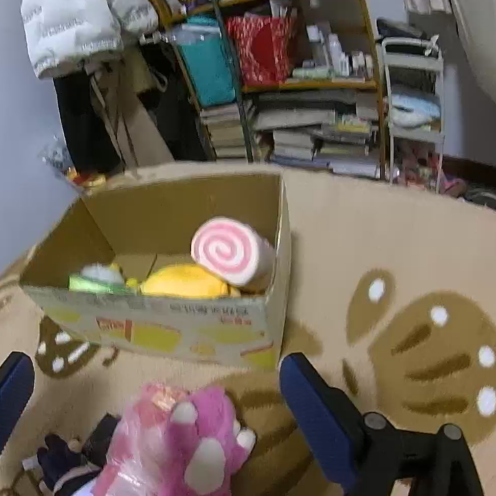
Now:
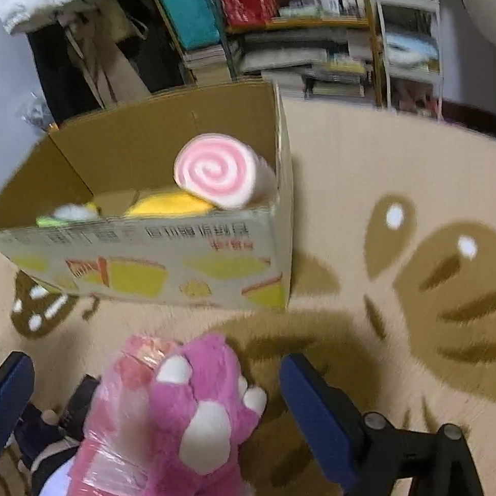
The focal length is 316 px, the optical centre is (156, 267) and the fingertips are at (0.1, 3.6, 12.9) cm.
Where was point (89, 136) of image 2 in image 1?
[117, 205]
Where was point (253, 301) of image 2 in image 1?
[249, 361]
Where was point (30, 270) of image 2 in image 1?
[60, 320]
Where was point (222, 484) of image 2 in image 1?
out of view
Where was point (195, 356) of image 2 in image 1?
[200, 403]
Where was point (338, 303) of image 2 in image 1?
[320, 364]
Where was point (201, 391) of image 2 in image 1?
[203, 430]
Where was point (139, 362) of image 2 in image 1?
[154, 405]
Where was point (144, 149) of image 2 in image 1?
[165, 222]
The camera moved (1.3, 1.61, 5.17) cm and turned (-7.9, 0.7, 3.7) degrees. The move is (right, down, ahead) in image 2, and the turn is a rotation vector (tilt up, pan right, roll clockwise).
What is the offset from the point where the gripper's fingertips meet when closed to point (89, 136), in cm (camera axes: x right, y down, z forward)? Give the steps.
Same point in image 1: (117, 205)
Lens distortion: too large to triangulate
Depth by eye ≈ 30.4 cm
Right of the camera ≈ -7.0 cm
Down from the camera ≈ -13.7 cm
From the fingertips = (right, down, depth) − fingertips = (-7.0, -13.7, 30.4) − (0.1, 3.6, 12.9) = (-7.1, -17.3, 17.5) cm
Between the fingers? no
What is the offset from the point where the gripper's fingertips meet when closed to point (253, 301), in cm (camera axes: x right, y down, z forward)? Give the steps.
Same point in image 1: (249, 361)
Lens distortion: small
Without the rotation = (249, 361) rotated by (7.9, -0.7, -3.7) degrees = (246, 309)
Shift in y = 309 − 301 = 8 px, too small to triangulate
Depth by eye ≈ 21.8 cm
Right of the camera ≈ 6.9 cm
Down from the camera ≈ 2.4 cm
From the fingertips = (right, down, depth) − fingertips = (6.9, 2.4, 21.8) − (0.1, 3.6, 12.9) = (6.8, -1.2, 8.9) cm
Between the fingers? no
